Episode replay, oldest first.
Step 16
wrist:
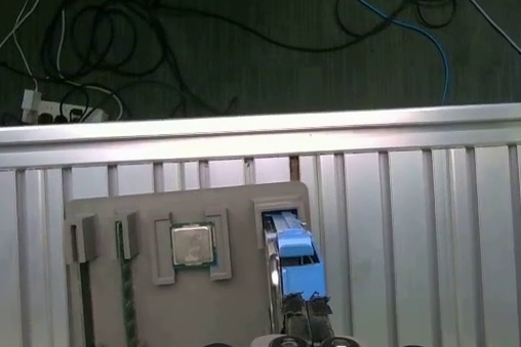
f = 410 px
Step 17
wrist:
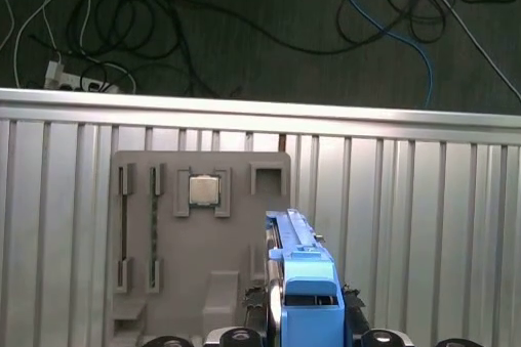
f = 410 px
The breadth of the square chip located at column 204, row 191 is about 3.5 cm.
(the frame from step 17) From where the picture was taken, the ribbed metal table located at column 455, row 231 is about 49.6 cm away.
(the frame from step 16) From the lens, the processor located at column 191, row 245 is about 33.1 cm away.
